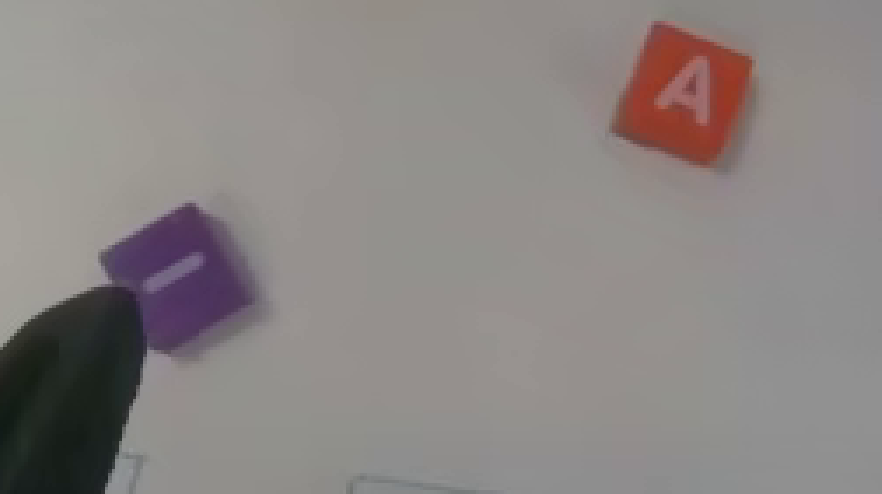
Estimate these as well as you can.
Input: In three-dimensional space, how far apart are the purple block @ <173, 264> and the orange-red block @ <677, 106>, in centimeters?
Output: 14.4
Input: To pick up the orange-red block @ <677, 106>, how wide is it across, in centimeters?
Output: 3.0
